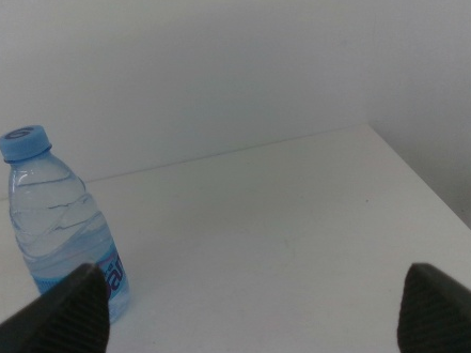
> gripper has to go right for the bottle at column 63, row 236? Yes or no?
No.
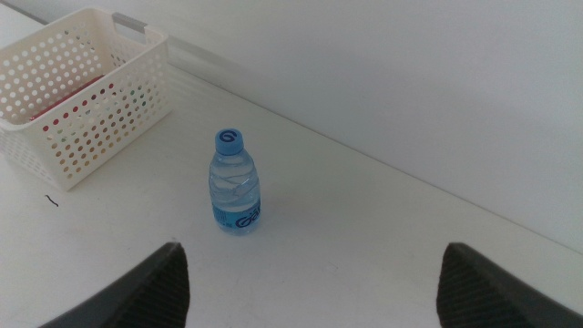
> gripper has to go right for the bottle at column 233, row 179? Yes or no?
No.
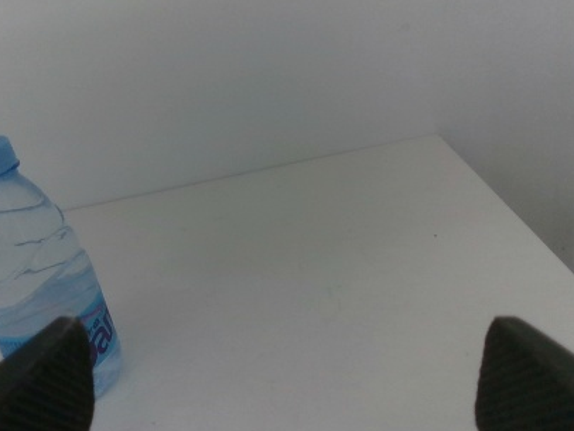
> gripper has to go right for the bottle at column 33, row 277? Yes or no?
No.
